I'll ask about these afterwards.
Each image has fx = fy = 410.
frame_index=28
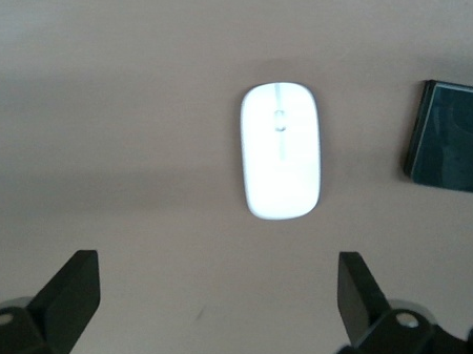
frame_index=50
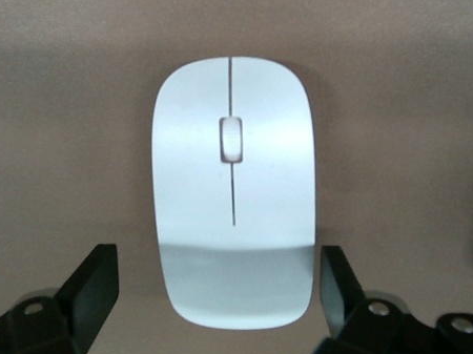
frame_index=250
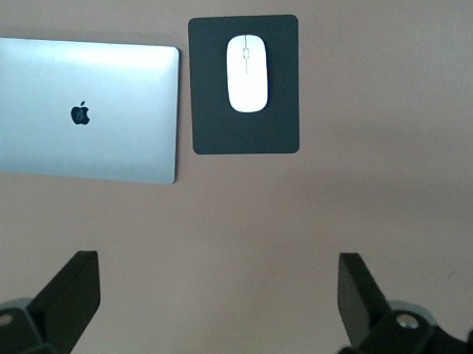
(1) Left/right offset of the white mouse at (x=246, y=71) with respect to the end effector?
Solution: Estimate: 1.3 centimeters to the right.
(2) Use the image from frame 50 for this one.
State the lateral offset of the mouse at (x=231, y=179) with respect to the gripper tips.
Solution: My estimate is 0.6 centimeters to the right.
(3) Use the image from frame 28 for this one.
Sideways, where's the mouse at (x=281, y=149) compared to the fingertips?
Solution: 3.8 centimeters to the right.
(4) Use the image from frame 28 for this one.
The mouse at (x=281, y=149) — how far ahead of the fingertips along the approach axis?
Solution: 14.8 centimeters from the fingertips.
